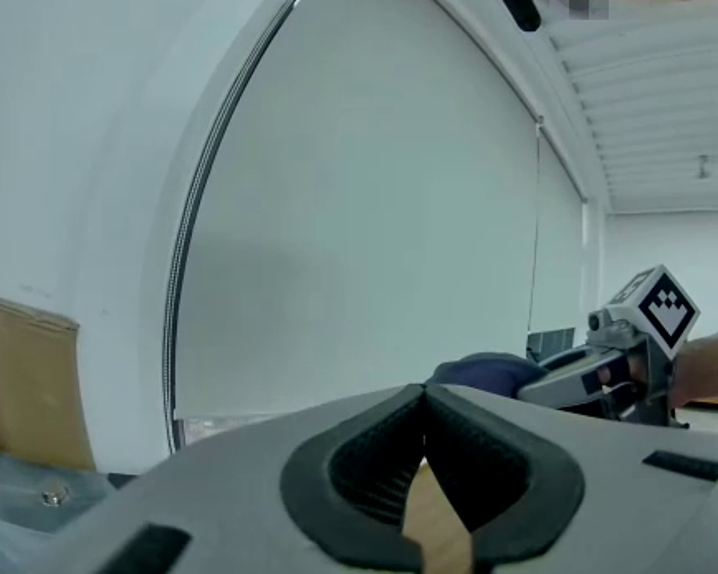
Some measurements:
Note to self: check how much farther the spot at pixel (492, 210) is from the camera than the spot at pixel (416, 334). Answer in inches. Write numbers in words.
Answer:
Nine inches.
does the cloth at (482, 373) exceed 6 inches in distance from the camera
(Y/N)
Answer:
Y.
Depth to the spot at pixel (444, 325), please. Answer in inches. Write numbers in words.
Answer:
Thirty-six inches.
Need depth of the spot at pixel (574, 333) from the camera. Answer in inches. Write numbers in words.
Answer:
Eighty-eight inches.
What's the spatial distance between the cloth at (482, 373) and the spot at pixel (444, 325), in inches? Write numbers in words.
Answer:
Thirty inches.
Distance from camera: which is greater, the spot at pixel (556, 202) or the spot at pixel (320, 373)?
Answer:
The spot at pixel (556, 202).
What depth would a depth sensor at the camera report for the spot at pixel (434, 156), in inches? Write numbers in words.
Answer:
Thirty-four inches.
